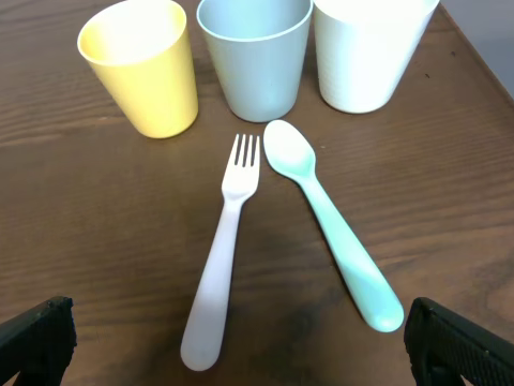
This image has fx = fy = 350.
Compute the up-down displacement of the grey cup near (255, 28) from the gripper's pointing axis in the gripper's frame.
69 millimetres up.

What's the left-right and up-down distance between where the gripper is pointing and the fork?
18 millimetres to the left and 86 millimetres down.

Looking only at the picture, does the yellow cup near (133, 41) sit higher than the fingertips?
Yes.

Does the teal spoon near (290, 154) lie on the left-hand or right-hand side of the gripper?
Right.

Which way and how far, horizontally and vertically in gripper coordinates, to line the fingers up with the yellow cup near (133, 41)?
79 millimetres to the left and 60 millimetres up.

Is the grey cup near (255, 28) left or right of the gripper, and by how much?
16 millimetres to the right.

